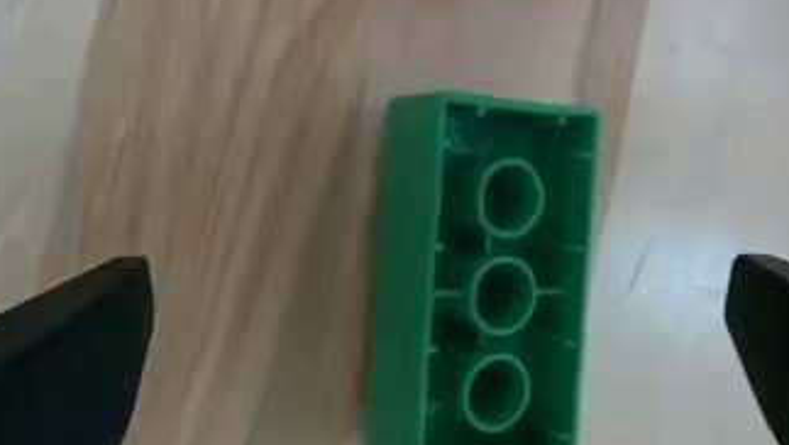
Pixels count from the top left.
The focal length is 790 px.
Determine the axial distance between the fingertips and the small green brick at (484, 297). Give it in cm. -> About 2.1 centimetres, forward only.
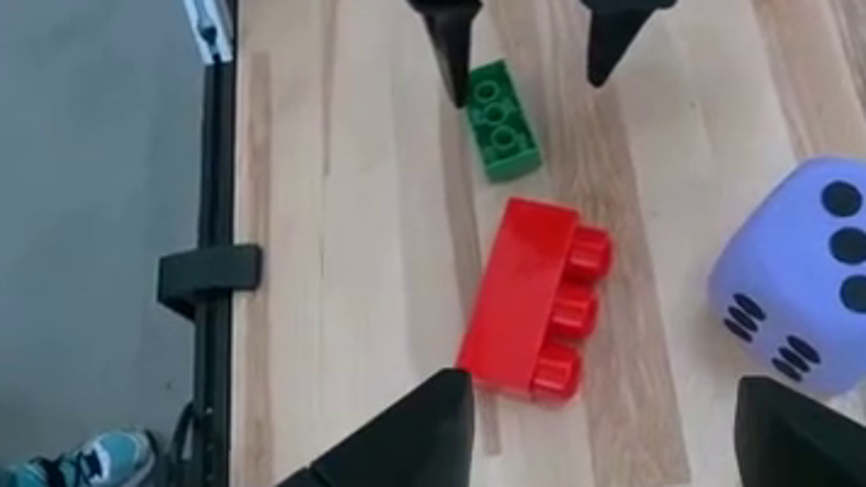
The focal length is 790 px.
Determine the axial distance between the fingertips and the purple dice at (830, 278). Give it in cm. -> About 20.6 centimetres, forward only.
